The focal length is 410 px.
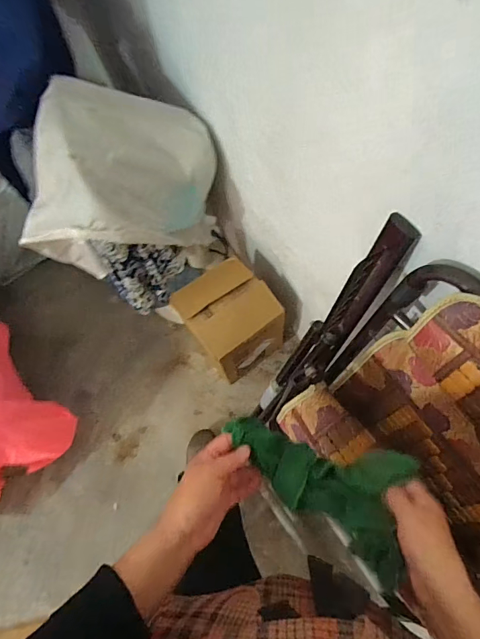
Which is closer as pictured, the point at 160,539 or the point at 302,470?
the point at 160,539

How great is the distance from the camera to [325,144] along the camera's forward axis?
24.15 inches

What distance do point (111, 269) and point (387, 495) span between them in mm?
756

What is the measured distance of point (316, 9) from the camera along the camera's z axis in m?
0.48

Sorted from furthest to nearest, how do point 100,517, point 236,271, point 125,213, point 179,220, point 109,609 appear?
point 100,517 → point 236,271 → point 179,220 → point 125,213 → point 109,609

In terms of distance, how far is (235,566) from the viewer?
81.6 cm

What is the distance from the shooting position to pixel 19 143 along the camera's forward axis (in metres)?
1.06

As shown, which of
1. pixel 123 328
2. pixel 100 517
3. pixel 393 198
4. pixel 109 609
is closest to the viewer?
pixel 109 609

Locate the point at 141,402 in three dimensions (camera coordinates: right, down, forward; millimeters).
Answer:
(-328, 280, 1361)

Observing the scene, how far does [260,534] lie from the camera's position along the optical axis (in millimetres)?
1146

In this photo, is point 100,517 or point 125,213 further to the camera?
point 100,517

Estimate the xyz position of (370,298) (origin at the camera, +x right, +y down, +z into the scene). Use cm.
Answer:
(21.2, -3.5, 65.6)

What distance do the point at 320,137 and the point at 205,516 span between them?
543 millimetres

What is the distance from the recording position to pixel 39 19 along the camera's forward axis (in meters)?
1.01

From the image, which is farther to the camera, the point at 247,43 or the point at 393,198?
the point at 247,43

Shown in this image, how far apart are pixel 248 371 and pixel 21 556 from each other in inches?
34.23

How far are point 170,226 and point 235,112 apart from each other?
294 mm

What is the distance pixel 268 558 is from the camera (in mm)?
1121

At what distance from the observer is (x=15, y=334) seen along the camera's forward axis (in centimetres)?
149.8

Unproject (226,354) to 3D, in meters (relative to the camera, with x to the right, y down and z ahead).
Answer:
(-0.034, 0.092, 1.057)

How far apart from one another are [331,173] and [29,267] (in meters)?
1.24

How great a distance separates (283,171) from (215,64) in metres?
0.23

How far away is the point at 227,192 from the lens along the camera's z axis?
3.657ft
